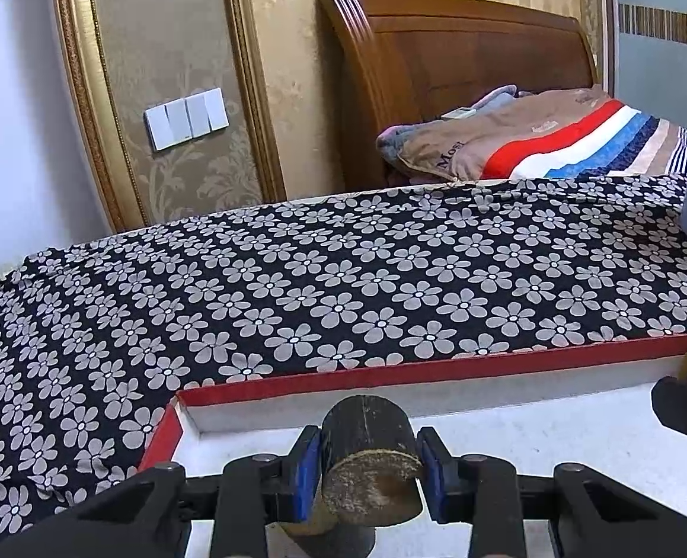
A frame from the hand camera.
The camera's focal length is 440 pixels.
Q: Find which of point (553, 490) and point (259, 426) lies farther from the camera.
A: point (259, 426)
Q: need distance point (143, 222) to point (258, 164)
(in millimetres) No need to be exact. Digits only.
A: 304
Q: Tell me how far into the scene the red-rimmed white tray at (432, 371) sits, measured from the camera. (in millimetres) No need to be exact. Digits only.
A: 218
